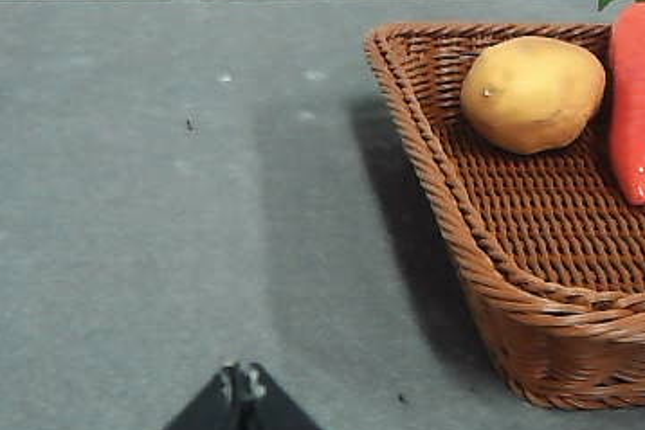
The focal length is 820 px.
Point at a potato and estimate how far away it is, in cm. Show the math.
Pixel: (530, 90)
Edges: (468, 73), (591, 114)
Size in the image = sqrt((591 - 468)**2 + (114 - 73)**2) = 130 px
True size ~ 6.7 cm
Depth = focal length * true size / size in the image = 820 * 6.7 / 130 = 42.3 cm
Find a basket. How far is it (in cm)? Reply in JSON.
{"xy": [611, 304], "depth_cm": 25.3}
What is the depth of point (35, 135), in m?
0.484
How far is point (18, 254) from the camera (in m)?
0.376
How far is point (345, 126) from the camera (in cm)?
50.4
